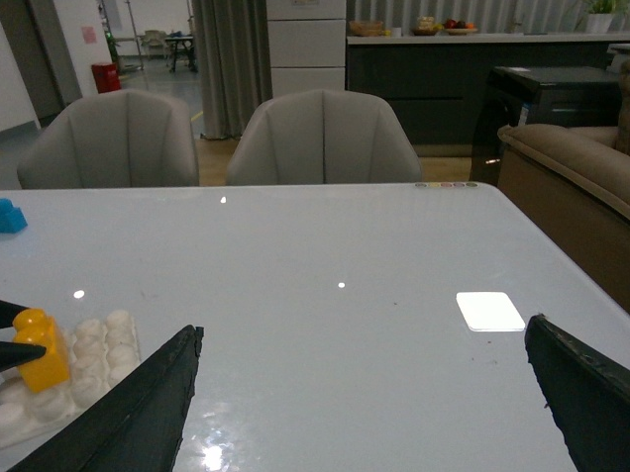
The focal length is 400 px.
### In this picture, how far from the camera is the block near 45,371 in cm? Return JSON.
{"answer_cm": 35.9}

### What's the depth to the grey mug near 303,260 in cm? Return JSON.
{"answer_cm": null}

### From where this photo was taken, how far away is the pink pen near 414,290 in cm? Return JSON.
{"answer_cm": null}

